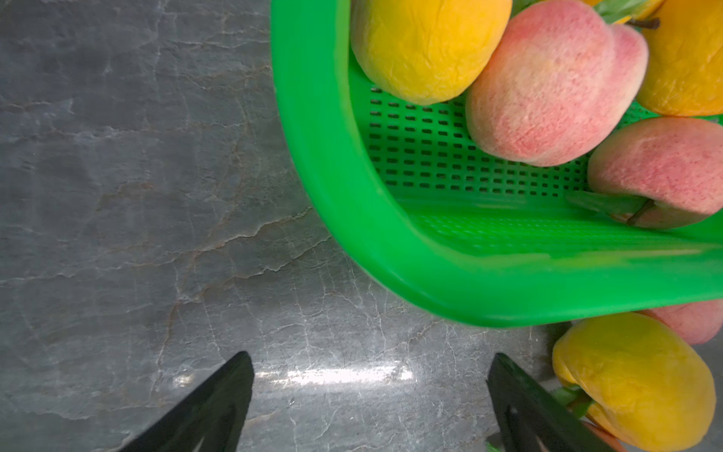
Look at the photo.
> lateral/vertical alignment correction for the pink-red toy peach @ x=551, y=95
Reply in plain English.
To point right at the pink-red toy peach @ x=551, y=95, I need to shift 8.3 cm right and 8.5 cm up.
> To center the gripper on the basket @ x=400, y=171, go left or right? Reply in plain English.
To grasp the basket, the jaws have to slide right.
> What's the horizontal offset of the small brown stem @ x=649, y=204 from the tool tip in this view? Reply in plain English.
The side-to-side move that centers the gripper on the small brown stem @ x=649, y=204 is 19.1 cm right.
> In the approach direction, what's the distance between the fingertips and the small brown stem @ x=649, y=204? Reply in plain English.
The gripper's remaining advance to be level with the small brown stem @ x=649, y=204 is 9.6 cm.
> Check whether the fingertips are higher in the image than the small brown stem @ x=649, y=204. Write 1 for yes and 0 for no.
0.
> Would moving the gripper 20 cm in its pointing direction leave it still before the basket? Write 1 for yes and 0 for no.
0
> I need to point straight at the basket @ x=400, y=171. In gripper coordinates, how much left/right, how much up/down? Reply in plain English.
The alignment correction needed for the basket @ x=400, y=171 in the gripper's frame is 2.1 cm right and 4.3 cm up.
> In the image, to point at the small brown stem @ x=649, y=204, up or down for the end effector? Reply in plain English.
In the camera picture, the jaws need to travel toward the small brown stem @ x=649, y=204 by going up.
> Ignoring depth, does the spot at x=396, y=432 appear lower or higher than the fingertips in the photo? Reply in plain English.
In the photo, the spot at x=396, y=432 appears lower than the fingertips.
